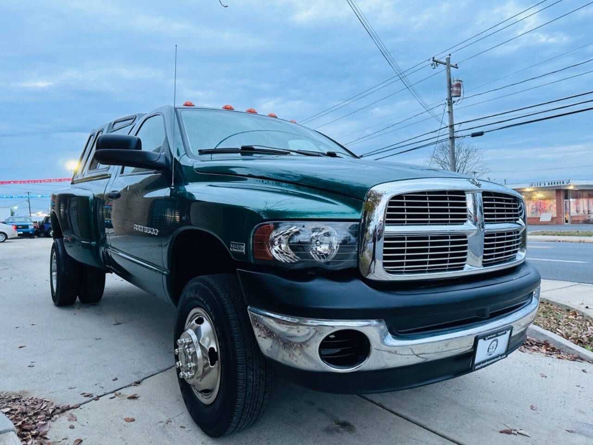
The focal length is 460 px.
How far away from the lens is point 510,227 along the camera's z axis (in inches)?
99.2

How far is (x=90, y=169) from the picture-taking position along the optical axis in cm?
491

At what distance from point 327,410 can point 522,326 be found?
1202mm

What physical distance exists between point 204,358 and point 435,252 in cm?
127

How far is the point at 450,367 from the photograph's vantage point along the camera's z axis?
2.09 m

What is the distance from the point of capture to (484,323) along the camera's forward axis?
2168 mm

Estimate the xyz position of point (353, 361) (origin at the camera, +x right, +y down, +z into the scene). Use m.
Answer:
(0.24, 0.58, 1.92)

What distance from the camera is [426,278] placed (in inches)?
81.2

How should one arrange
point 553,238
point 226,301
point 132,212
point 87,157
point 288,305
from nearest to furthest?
point 288,305 < point 226,301 < point 132,212 < point 87,157 < point 553,238

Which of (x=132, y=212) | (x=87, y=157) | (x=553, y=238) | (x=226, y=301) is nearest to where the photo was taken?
(x=226, y=301)

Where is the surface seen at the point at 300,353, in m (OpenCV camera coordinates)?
(0.02, 0.54, 1.87)

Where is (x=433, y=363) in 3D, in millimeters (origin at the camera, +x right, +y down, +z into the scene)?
(608, 624, 2020)

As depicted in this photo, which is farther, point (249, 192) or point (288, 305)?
point (249, 192)

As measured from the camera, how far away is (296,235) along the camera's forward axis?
1.93m

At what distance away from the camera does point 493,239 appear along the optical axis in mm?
2389

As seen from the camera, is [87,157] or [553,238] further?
[553,238]

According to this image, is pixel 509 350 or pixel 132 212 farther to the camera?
pixel 132 212

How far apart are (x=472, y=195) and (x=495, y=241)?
359 mm

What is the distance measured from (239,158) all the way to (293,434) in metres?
1.61

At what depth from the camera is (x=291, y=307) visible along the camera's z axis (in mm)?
1845

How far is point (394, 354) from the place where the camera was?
189cm

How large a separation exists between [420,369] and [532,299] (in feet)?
3.38

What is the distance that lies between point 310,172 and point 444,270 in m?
0.79
